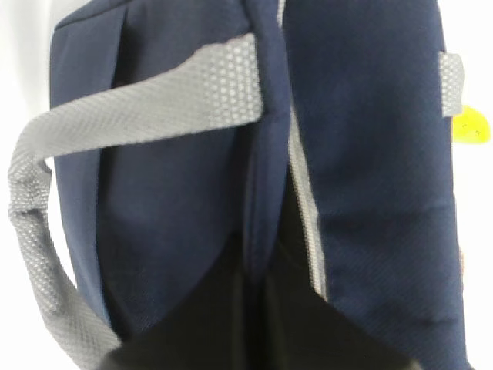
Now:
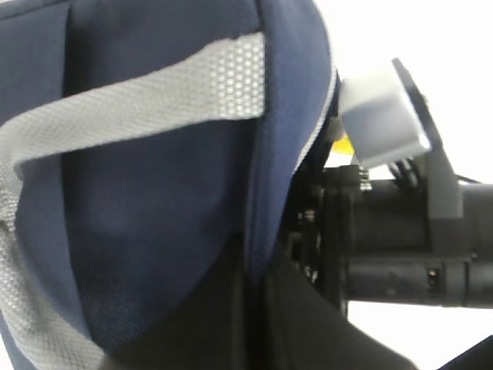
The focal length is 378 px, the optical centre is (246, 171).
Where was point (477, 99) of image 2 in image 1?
out of view
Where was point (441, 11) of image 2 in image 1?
out of view
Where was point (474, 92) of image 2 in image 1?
out of view
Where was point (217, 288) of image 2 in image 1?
on the gripper
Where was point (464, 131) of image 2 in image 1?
out of view
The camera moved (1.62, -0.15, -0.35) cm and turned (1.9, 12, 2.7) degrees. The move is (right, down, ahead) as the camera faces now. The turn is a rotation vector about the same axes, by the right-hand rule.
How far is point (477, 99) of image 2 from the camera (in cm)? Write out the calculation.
In image 1: out of view, so can't triangulate
Depth by eye: about 50.0 cm
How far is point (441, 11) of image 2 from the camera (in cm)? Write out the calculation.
In image 1: out of view, so can't triangulate
Depth by eye: about 45.6 cm
